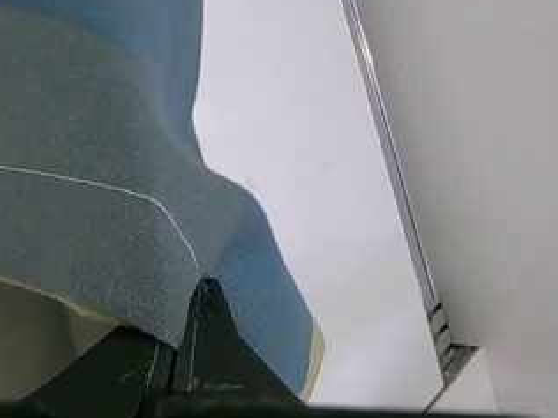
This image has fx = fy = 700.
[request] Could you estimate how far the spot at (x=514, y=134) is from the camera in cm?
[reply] That's 81.3 centimeters.
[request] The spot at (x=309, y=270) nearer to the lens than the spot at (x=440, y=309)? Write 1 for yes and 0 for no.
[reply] 1
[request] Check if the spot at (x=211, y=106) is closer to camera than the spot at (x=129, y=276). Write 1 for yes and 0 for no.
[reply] 0
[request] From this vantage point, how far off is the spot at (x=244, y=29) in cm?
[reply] Around 65.1 centimeters.
